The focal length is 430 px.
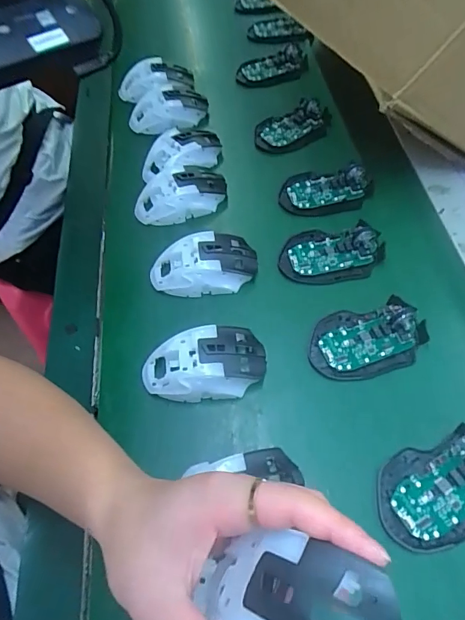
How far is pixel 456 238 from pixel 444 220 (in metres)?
0.033

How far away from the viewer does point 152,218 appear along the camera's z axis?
0.530m

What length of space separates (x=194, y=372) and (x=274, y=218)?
0.774 feet

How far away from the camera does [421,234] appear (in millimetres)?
506

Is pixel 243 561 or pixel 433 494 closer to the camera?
pixel 243 561

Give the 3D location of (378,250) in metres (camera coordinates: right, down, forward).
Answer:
(0.164, -0.067, 0.488)

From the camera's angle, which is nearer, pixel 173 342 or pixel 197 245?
pixel 173 342

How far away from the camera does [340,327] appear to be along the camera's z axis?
0.441 meters

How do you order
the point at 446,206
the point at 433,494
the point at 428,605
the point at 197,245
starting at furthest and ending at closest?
the point at 446,206 → the point at 197,245 → the point at 433,494 → the point at 428,605

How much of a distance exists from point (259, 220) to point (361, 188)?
0.135m

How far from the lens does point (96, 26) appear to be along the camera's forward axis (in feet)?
1.052

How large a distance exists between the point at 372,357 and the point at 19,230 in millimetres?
550

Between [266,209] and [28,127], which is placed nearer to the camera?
[266,209]

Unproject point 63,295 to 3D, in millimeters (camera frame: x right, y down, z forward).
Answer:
(-188, -16, 483)

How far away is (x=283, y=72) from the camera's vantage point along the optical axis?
69.8 centimetres

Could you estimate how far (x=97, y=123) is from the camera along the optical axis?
0.638 m

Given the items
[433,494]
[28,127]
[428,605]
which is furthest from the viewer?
[28,127]

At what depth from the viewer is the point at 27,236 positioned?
66.8 centimetres

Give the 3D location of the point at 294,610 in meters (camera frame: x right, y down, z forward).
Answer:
(0.027, 0.128, 0.185)

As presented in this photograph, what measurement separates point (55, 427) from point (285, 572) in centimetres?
19.0

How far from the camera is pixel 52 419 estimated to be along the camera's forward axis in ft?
1.035

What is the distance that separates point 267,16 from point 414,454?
2.569 feet

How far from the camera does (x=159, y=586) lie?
8.18 inches
